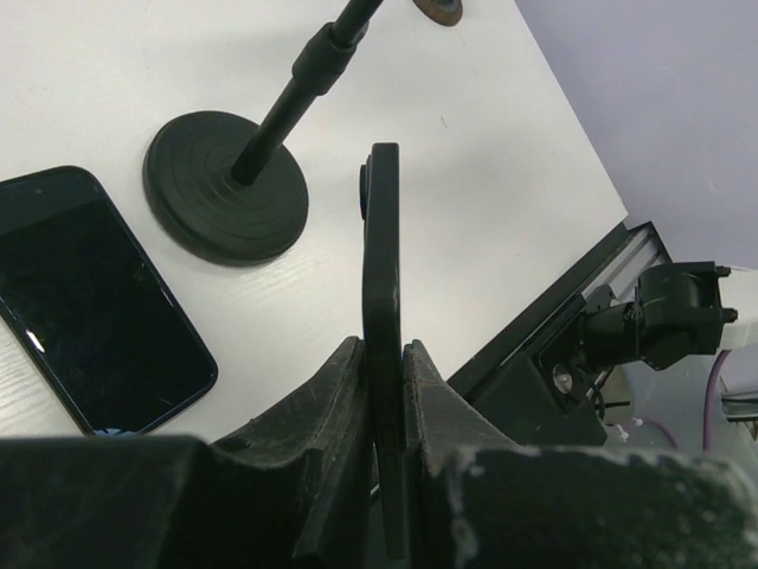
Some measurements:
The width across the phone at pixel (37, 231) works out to 7.7 cm.
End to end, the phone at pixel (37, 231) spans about 15.2 cm.
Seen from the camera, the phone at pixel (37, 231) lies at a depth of 26.9 cm.
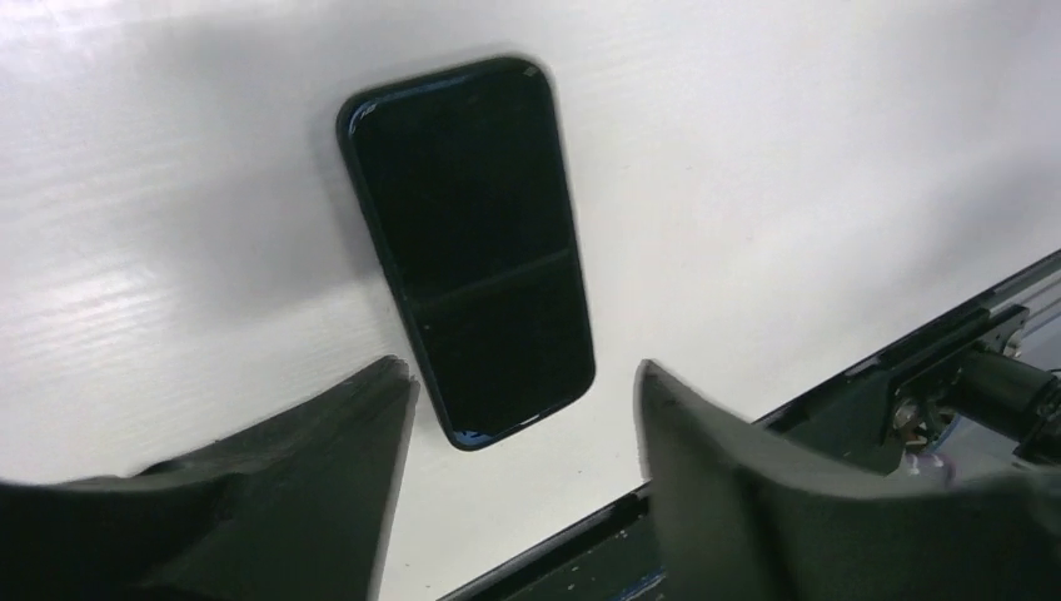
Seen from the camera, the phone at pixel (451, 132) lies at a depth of 18.3 cm.
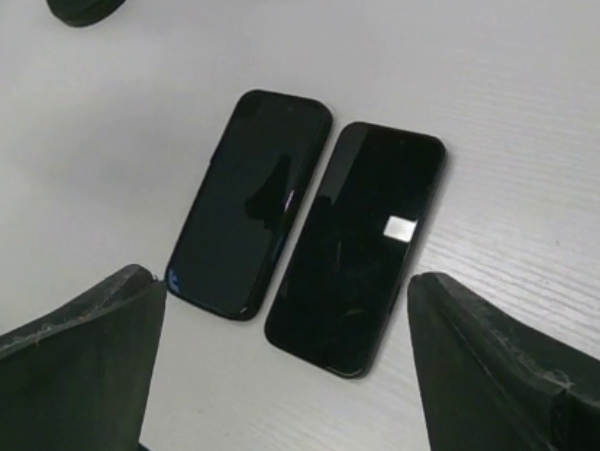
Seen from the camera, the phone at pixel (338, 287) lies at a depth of 36.6 cm.
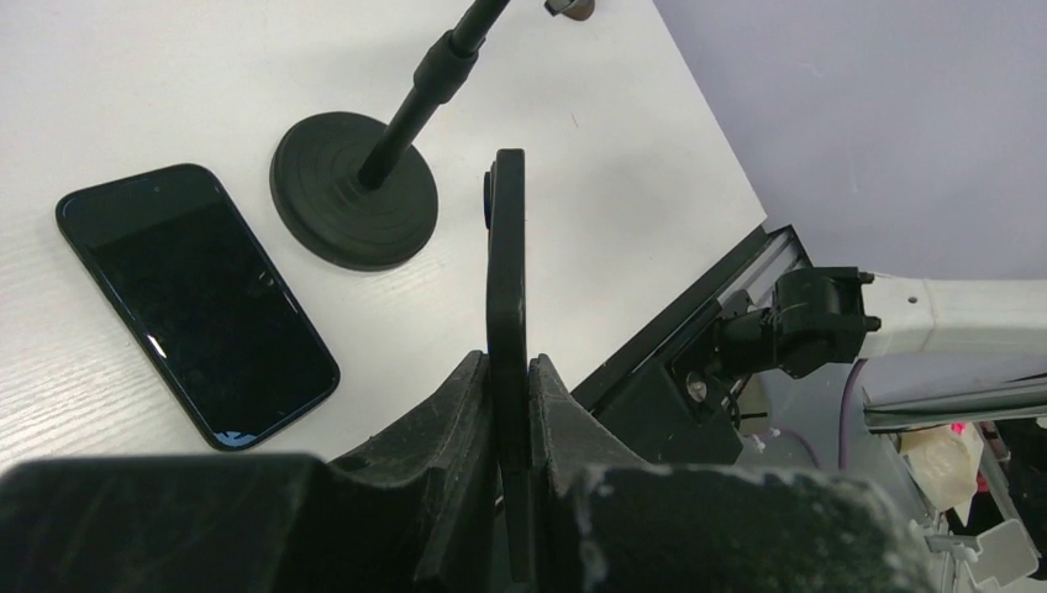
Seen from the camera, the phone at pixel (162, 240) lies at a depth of 27.6 cm.
